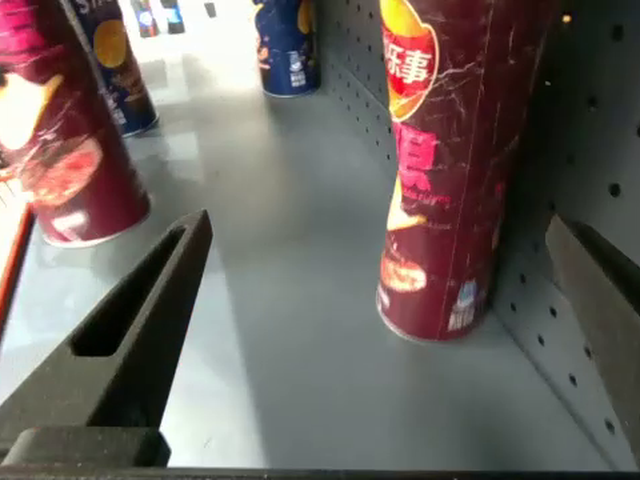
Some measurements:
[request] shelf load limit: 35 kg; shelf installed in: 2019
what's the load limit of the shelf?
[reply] 35 kg
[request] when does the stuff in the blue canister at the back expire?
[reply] can't tell from the photo
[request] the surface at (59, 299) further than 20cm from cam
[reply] Yes.
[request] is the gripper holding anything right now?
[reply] no, its jaws are open and don't seem to be holding anything.
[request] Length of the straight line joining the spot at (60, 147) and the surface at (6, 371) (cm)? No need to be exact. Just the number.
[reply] 14
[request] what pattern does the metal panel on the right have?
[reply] rows of small round holes
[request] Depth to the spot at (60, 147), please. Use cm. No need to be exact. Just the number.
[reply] 25
